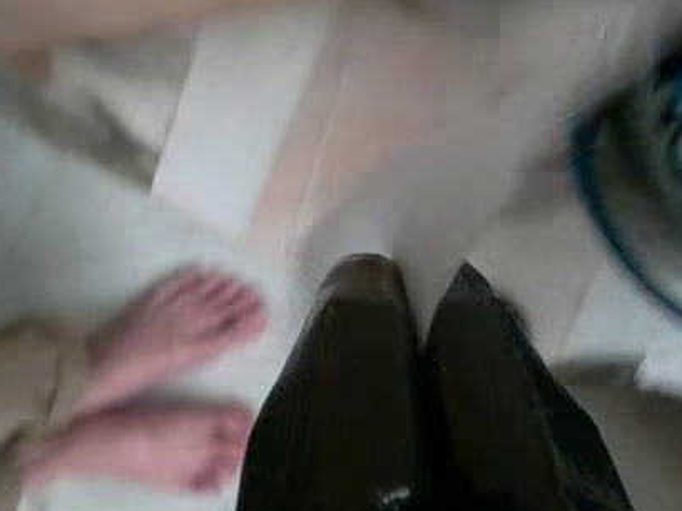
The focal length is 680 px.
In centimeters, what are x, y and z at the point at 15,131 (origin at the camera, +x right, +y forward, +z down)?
(-33.6, 70.1, -12.9)

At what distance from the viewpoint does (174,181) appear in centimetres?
67.2

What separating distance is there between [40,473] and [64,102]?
1.170 feet

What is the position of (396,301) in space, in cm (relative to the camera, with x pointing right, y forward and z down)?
(0.6, 7.5, 0.5)

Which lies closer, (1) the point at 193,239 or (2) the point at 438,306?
(2) the point at 438,306

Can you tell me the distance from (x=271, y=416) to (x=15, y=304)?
2.338 feet

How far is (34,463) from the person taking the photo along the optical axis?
1.956 ft

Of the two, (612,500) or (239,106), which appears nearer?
(612,500)

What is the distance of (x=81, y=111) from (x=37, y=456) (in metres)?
0.332

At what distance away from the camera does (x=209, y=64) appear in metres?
0.668

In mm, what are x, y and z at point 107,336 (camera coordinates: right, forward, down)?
(-218, 643, 76)

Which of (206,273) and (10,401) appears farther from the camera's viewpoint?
(206,273)

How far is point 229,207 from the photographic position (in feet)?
2.182

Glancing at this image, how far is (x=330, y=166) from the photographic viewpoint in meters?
0.652

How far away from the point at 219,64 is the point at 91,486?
43.6cm

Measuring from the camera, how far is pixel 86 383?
0.572m

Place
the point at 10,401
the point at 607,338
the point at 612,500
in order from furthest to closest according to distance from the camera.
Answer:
the point at 607,338, the point at 10,401, the point at 612,500

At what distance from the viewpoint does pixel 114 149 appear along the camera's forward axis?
68.1 centimetres

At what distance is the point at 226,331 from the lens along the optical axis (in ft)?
2.123

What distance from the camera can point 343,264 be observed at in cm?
8.5

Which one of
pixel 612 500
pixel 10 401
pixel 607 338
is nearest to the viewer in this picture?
pixel 612 500

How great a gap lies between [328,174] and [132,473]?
327mm

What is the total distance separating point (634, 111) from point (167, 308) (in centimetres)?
44.9
